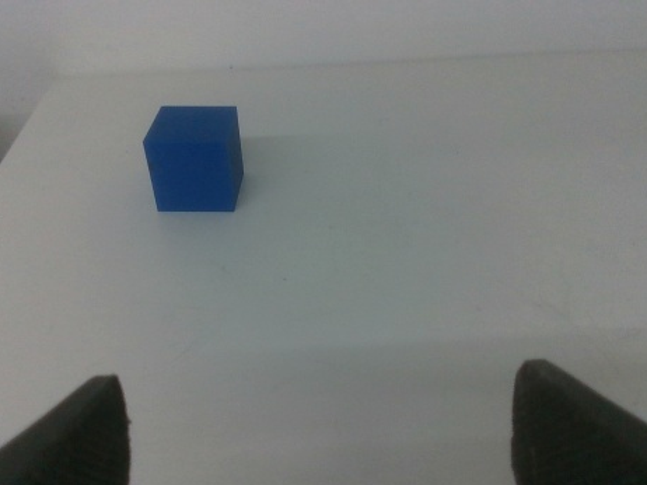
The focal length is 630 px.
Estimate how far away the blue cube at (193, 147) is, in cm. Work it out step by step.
Actual size ≈ 6.5 cm
Edge pixels: (193, 107), (193, 210)
Size in the image = 210 - 107 = 103 px
Depth = focal length · actual size / size in the image = 630 · 6.5 / 103 = 39.8 cm
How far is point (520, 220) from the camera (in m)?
0.38
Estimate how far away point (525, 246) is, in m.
0.36
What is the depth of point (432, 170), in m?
0.43
